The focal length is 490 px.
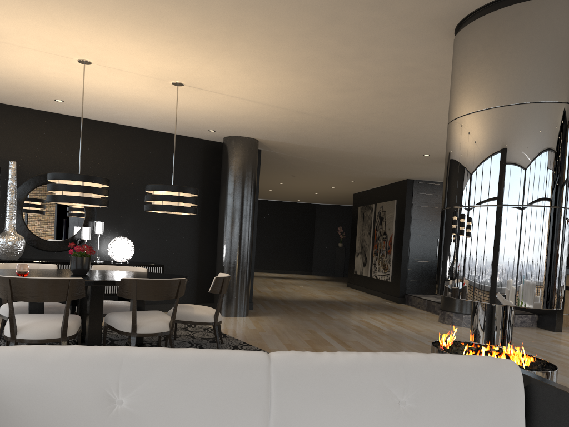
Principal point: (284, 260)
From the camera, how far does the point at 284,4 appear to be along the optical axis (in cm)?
321

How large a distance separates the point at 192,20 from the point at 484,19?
6.48ft

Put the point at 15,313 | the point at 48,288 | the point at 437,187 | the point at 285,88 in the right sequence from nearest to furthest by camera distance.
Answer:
the point at 48,288, the point at 15,313, the point at 285,88, the point at 437,187

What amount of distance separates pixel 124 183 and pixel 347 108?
3485 mm

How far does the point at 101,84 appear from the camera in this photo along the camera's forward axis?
5211 mm

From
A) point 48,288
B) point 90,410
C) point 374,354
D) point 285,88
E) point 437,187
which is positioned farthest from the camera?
point 437,187

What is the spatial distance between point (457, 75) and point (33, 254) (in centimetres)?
570

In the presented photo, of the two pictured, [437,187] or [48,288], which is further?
[437,187]

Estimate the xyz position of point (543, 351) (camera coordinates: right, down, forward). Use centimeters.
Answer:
(331, 116, 626)

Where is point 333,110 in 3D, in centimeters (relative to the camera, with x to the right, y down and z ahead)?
(56, -173, 565)

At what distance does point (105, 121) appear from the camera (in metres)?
6.94

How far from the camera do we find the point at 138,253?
7310 mm

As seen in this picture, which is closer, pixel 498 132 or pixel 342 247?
pixel 498 132

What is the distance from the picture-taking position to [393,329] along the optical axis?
23.9 feet

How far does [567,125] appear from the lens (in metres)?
2.81

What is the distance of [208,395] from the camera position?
159 cm

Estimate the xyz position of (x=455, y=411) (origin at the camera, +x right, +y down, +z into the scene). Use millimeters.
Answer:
(610, 539, 1751)

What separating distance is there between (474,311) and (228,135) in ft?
16.9

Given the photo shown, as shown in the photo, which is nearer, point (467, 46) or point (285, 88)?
point (467, 46)

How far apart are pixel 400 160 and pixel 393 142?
1.50 meters

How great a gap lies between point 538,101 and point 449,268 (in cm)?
112

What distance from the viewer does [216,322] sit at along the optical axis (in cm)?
506

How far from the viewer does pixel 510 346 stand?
304cm
